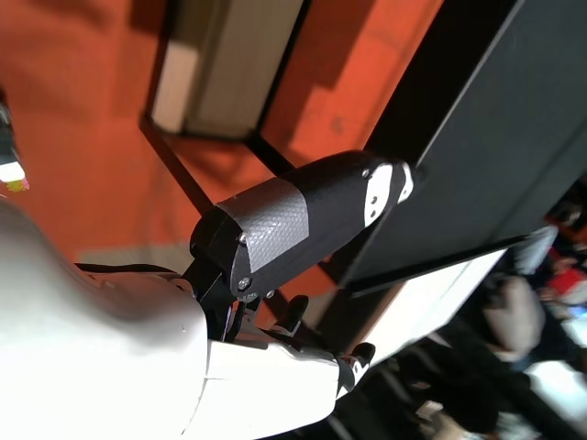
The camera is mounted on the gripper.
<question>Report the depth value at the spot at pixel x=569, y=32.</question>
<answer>21.0 centimetres</answer>
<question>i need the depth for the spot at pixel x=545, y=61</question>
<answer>21.6 centimetres</answer>
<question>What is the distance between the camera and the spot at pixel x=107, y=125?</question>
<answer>73.2 centimetres</answer>
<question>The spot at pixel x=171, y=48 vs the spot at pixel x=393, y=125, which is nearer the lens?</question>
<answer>The spot at pixel x=393, y=125</answer>
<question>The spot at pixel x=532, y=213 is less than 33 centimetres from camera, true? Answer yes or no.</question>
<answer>No</answer>
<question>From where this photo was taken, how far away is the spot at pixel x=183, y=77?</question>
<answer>74.4 centimetres</answer>
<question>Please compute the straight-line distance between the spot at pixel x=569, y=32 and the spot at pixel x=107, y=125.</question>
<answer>76.0 centimetres</answer>
